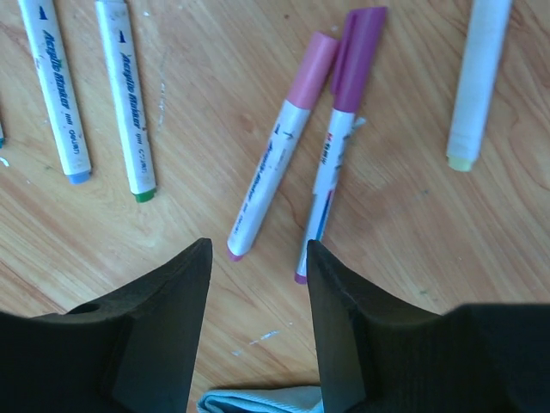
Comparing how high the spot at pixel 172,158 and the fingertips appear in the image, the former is higher.
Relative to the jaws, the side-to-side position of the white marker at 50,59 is 9cm left.
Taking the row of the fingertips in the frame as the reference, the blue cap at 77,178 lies above it.
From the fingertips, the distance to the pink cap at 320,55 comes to 9cm.
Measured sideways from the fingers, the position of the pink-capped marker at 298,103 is 2cm right.
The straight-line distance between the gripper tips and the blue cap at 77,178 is 10cm.
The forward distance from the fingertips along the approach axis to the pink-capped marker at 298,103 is 5cm.
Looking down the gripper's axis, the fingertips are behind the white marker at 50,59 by 6cm.
